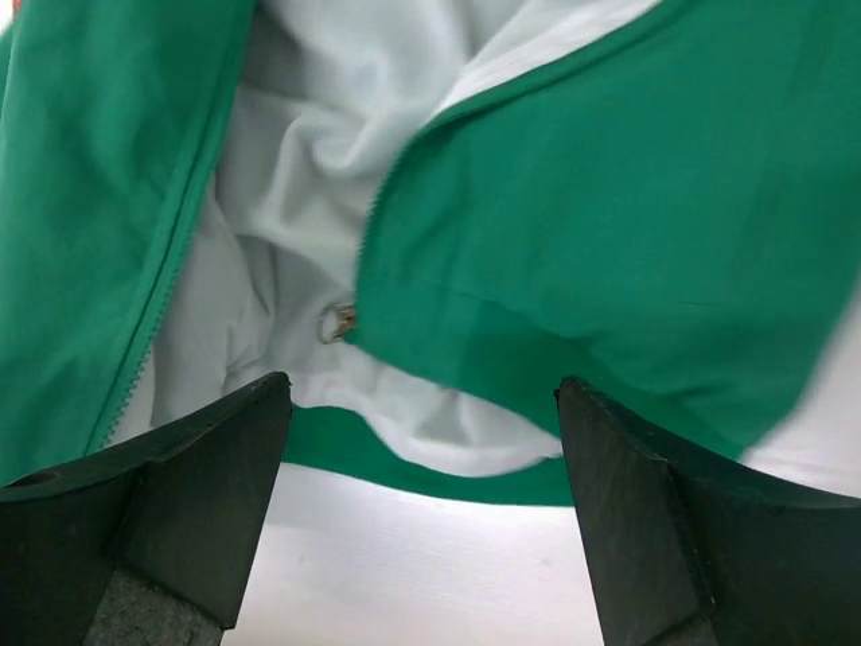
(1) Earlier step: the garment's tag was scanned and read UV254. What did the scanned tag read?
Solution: The scanned tag read UV254.
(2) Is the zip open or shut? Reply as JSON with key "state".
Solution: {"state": "open"}
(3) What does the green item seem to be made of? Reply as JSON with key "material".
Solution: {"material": "fabric"}
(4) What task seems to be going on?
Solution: The gripper seems to be handling a zipped green garment, perhaps to work its zip.
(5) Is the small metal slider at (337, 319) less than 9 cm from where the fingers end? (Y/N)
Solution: N
